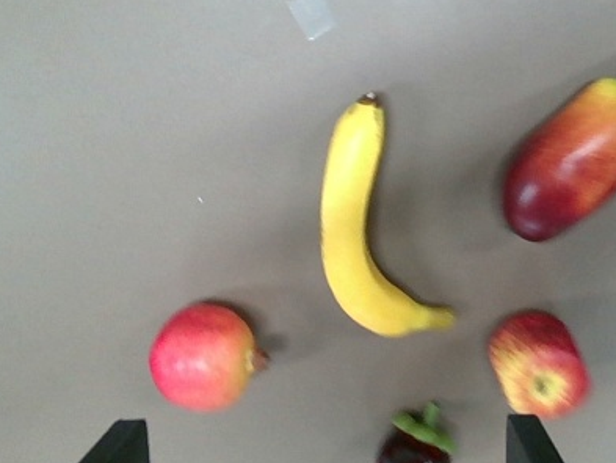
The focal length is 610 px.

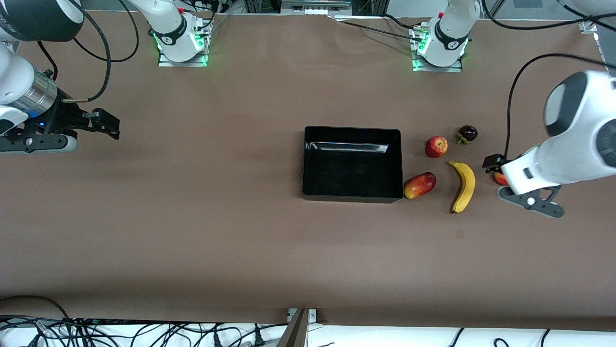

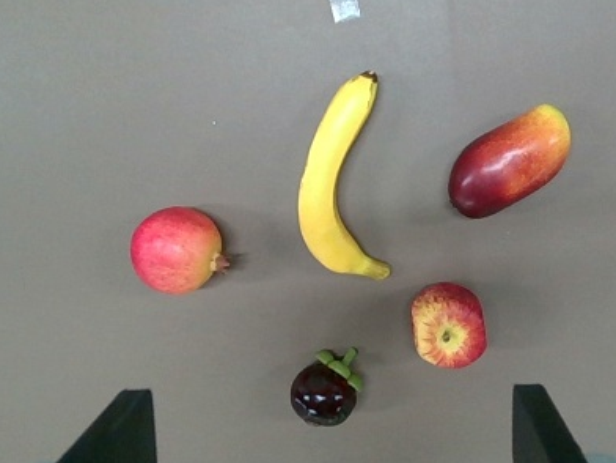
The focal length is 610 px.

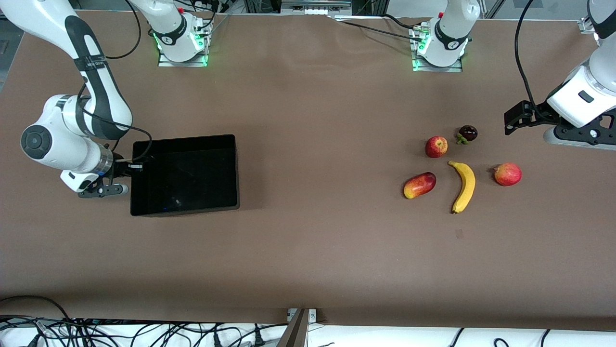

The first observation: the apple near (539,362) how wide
61 mm, roughly.
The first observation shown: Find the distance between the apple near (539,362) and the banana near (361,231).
Somewhere around 156 mm.
